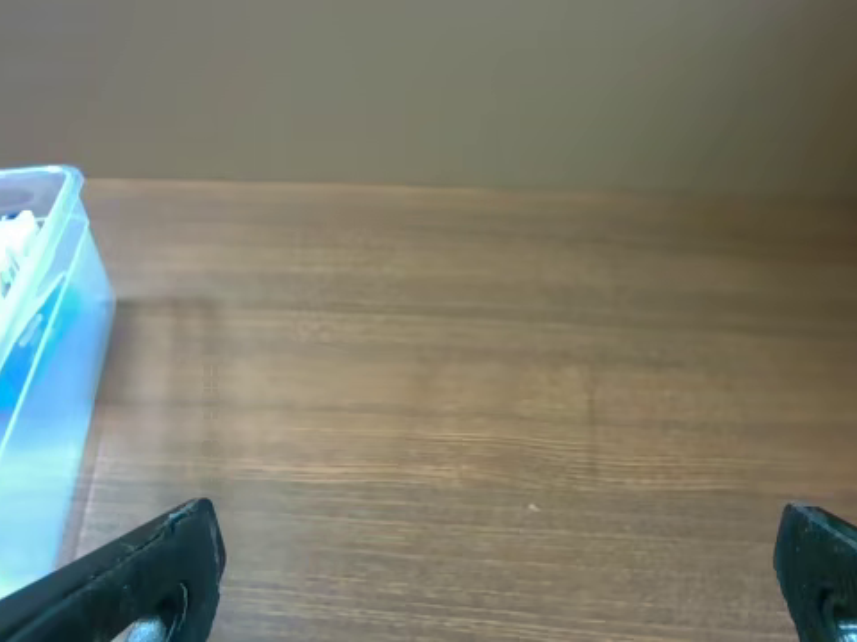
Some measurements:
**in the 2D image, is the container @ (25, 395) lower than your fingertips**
Nope.

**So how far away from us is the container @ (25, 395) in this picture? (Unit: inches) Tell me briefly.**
Depth: 10.0 inches.

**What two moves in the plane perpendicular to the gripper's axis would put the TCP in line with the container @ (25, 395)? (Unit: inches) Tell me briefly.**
It's 8.5 inches to the left and 2.6 inches down.

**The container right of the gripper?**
Nope

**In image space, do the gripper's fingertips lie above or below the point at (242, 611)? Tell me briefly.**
The gripper's fingertips appear above the point at (242, 611) in the photo.

